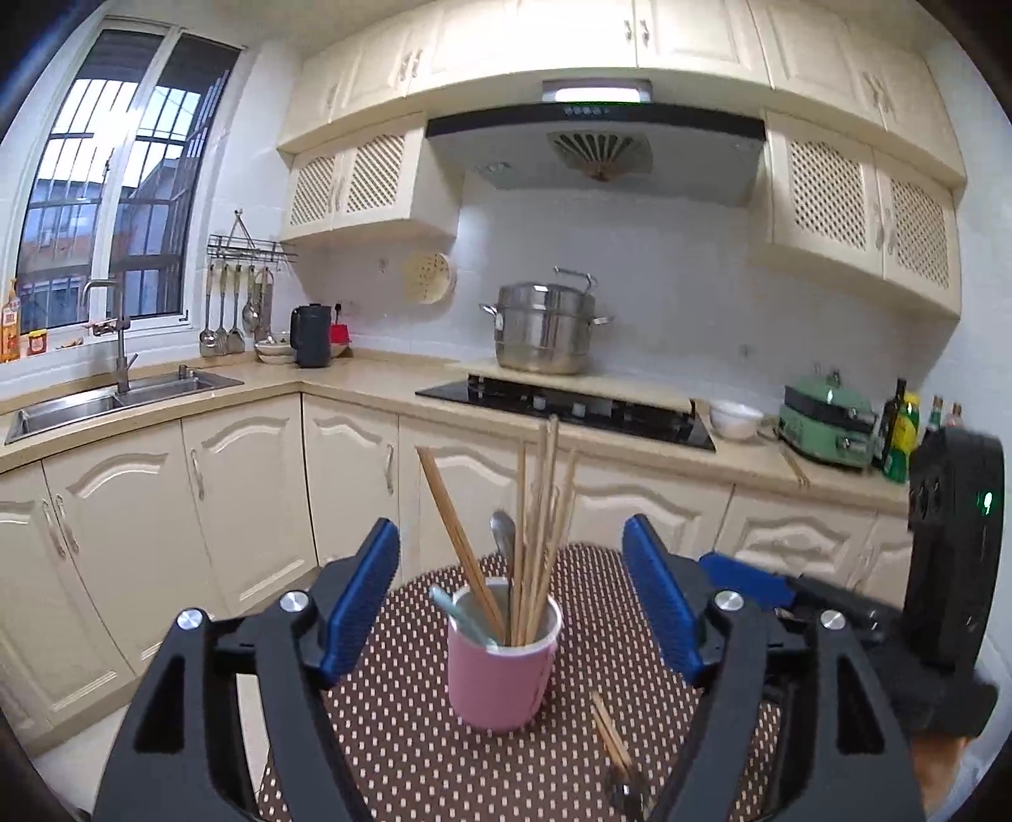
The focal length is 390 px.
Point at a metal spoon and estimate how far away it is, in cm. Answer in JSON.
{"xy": [505, 532], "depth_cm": 30.1}
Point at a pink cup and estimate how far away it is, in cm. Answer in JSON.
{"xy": [503, 674], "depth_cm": 22.1}
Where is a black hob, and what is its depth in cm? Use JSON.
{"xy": [570, 411], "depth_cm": 94.4}
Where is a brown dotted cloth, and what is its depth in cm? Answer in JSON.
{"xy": [405, 747], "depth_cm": 21.5}
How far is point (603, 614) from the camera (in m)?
0.399
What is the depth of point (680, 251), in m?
1.136
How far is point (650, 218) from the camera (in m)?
1.146
